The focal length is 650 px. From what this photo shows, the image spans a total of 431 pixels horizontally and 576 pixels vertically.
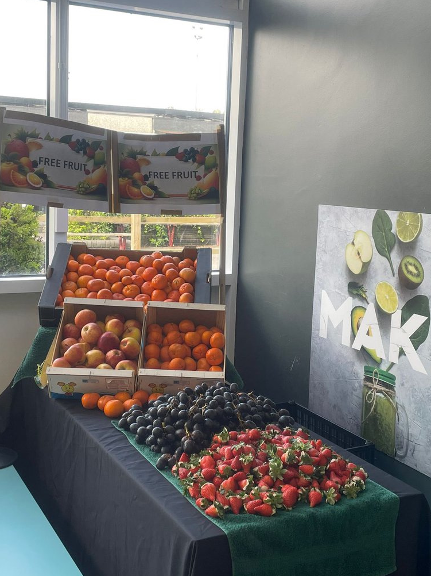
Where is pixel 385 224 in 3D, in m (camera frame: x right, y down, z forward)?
(0.71, -0.26, 2.69)

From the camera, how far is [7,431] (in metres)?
3.09

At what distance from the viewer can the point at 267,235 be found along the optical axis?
367 centimetres

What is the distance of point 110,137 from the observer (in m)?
3.04

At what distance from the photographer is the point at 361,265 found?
285 centimetres

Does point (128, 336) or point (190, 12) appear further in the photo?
point (190, 12)

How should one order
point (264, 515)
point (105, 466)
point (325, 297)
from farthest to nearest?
1. point (325, 297)
2. point (105, 466)
3. point (264, 515)

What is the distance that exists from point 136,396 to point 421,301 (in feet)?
3.78

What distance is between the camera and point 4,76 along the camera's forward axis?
133 inches

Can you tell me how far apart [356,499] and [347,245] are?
146 cm

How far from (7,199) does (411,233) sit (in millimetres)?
1691

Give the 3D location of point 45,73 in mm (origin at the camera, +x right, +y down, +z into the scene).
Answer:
(-920, -1154, 3489)

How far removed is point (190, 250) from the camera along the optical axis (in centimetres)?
323

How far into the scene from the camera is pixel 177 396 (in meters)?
2.15

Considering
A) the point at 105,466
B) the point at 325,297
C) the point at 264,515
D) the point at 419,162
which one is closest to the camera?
the point at 264,515

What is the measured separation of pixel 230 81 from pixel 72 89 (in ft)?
3.22

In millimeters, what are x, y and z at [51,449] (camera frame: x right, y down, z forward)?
(-638, 628, 2536)

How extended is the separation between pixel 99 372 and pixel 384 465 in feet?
4.24

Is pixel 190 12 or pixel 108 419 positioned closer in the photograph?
pixel 108 419

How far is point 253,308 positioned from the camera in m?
3.82

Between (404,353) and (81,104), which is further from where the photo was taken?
(81,104)

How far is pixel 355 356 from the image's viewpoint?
2909mm

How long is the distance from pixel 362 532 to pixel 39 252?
2492 millimetres
